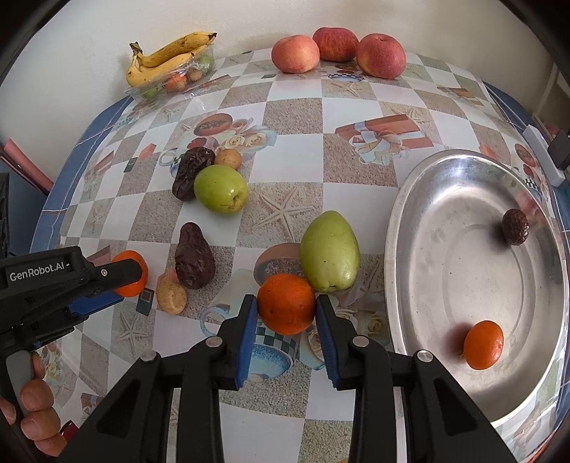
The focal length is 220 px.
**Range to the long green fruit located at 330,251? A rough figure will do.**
About 12 cm from the camera.

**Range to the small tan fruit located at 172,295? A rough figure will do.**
About 14 cm from the camera.

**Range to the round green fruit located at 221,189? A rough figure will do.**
About 15 cm from the camera.

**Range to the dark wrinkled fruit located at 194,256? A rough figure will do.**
About 14 cm from the camera.

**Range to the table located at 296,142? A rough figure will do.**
About 20 cm from the camera.

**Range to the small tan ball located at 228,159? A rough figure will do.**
About 18 cm from the camera.

